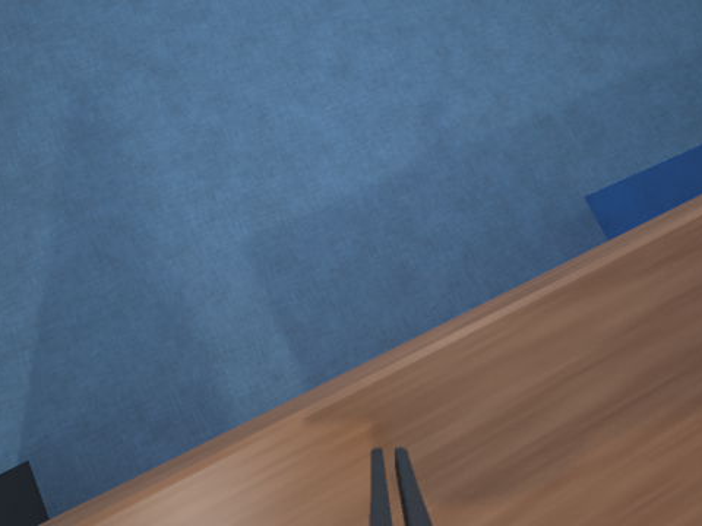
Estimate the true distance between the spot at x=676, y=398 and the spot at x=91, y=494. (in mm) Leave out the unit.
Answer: 883
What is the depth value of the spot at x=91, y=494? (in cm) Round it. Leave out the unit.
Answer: 67
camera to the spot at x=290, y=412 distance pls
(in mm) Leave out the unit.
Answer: 118
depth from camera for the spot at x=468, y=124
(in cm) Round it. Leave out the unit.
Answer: 86
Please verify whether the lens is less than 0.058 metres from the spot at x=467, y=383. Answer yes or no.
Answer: no
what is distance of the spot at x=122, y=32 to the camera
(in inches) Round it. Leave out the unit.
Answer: 32
